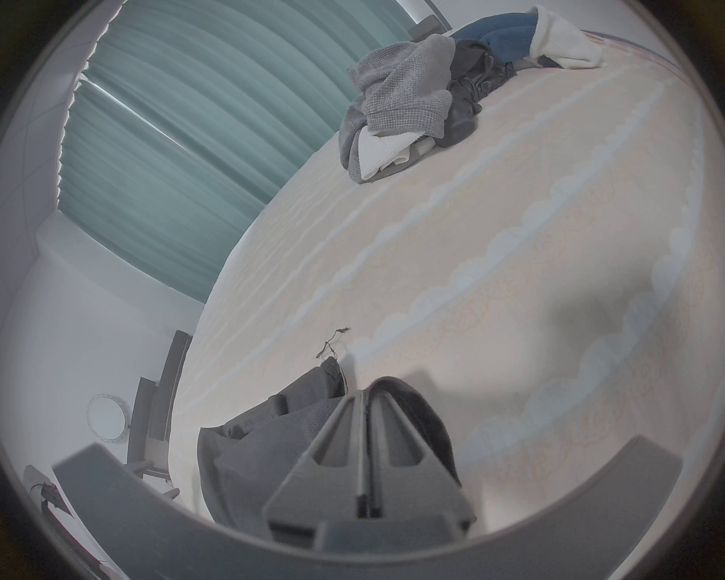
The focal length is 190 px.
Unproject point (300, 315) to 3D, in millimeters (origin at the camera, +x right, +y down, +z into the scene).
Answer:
(-65, 26, 198)

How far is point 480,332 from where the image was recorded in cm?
8.6

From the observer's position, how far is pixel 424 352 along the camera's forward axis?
101 mm

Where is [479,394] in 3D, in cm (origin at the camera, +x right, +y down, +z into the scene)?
(5.3, 4.7, 7.4)

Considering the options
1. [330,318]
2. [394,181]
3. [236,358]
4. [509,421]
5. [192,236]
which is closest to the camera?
[509,421]

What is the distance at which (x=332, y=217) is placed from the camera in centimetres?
26.3

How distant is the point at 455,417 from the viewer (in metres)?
0.07

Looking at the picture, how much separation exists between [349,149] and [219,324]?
1.714ft

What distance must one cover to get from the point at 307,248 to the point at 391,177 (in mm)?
146

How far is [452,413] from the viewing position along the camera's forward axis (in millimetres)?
77

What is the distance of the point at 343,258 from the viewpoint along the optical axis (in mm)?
195

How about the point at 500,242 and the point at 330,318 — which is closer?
the point at 500,242

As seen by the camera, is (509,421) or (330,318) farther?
(330,318)

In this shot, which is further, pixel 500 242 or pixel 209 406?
pixel 209 406

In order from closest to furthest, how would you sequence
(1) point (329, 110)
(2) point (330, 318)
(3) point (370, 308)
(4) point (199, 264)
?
(3) point (370, 308)
(2) point (330, 318)
(1) point (329, 110)
(4) point (199, 264)

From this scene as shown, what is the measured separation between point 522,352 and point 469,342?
0.03 m

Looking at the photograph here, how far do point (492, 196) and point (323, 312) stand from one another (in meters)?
0.16

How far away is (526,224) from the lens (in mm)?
90

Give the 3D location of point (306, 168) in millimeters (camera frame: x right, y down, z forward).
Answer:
(-242, -533, 752)

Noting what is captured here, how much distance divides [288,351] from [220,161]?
1635mm

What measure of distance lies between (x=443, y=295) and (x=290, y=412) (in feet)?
0.42

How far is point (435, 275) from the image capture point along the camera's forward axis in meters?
0.12

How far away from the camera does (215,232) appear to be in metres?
1.48
